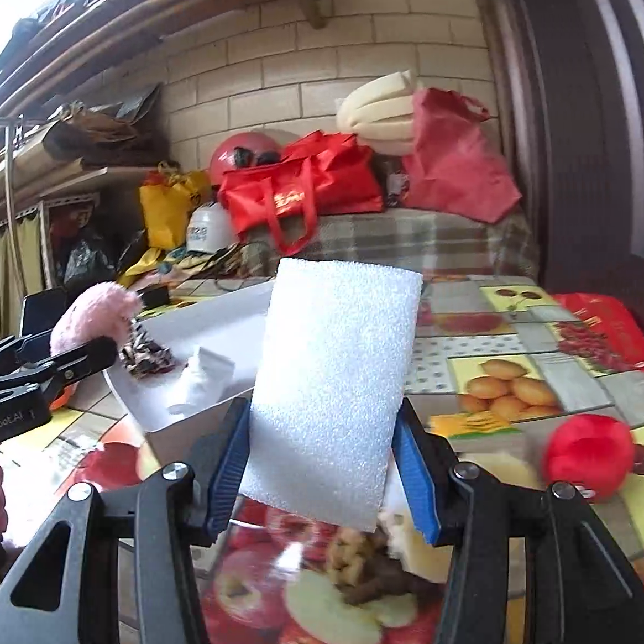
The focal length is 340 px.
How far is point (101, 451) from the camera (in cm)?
23.7
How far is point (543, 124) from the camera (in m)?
0.586
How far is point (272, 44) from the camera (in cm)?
92.2
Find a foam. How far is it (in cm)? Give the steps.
Pixel: (338, 340)
Opposite edges: (256, 376), (400, 403)
Span in pixels = sqrt((400 - 256)^2 + (403 - 376)^2) = 147 px
Physical span: about 5.0 cm
Depth = focal length * physical span / span in pixels = 340 * 5.0 / 147 = 11.6 cm
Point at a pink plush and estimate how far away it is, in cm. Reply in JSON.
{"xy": [104, 310], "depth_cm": 17.5}
